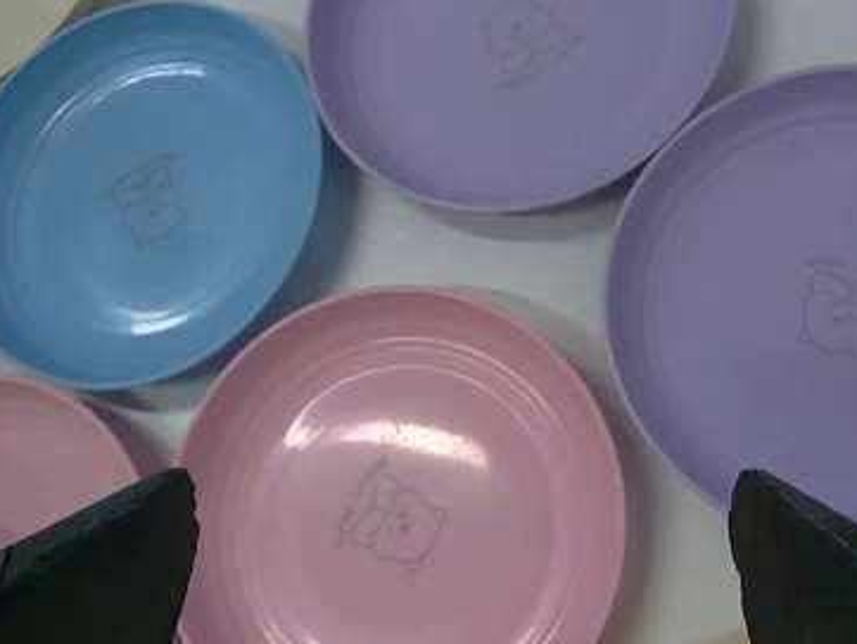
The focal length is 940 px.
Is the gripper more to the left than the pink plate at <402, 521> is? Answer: No
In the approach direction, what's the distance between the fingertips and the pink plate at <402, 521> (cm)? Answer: 12.8 cm
